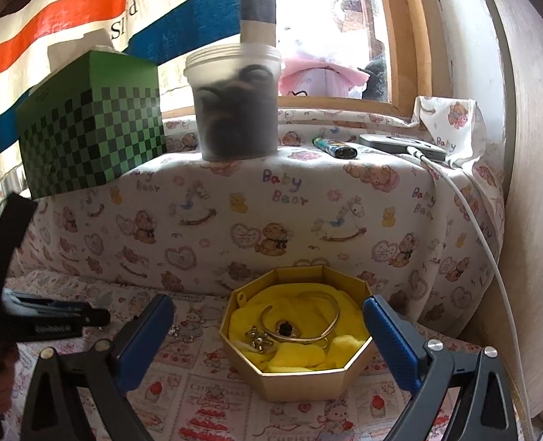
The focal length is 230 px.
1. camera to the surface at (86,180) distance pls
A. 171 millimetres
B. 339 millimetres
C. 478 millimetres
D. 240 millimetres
A. 171 millimetres
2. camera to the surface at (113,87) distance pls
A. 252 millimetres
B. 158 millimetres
B. 158 millimetres
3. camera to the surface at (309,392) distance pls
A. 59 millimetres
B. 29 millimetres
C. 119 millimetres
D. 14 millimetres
C. 119 millimetres
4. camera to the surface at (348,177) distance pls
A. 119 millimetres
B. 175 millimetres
B. 175 millimetres
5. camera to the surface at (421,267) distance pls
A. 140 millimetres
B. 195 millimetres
B. 195 millimetres
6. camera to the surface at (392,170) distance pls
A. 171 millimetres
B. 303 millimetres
A. 171 millimetres
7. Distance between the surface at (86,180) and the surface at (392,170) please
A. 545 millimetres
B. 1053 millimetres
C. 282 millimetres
C. 282 millimetres
